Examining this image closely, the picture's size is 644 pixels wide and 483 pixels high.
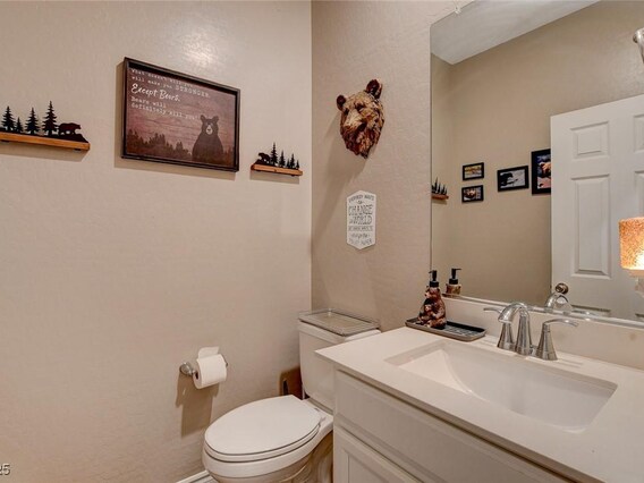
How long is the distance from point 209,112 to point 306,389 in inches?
56.1

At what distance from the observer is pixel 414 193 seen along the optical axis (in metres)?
1.42

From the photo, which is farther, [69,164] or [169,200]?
[169,200]

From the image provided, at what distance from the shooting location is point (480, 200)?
1276 millimetres

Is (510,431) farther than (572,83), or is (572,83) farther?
(572,83)

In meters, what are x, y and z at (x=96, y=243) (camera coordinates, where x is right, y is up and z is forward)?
(-0.92, -0.01, 1.30)

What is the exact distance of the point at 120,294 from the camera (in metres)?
1.36

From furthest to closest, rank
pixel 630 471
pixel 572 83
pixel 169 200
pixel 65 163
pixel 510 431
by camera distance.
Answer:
1. pixel 169 200
2. pixel 65 163
3. pixel 572 83
4. pixel 510 431
5. pixel 630 471

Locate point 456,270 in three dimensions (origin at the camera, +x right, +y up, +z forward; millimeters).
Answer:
(526, -114, 1324)

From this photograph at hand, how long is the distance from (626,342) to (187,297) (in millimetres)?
1573

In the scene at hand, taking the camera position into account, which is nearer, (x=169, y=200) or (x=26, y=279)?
(x=26, y=279)

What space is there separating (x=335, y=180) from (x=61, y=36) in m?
1.29

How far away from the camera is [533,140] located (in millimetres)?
1126

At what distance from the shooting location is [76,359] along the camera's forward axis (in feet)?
4.15

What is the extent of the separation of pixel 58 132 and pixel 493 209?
1.65 meters

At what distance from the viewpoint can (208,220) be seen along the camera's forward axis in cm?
158

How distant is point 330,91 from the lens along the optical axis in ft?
5.99

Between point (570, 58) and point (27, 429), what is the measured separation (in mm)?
2237

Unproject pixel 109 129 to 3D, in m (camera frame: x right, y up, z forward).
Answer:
(-0.88, 0.46, 1.32)

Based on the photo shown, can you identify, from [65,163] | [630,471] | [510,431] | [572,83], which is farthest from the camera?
[65,163]

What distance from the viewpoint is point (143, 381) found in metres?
1.42

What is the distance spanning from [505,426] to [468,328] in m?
0.61

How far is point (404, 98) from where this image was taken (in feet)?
4.77
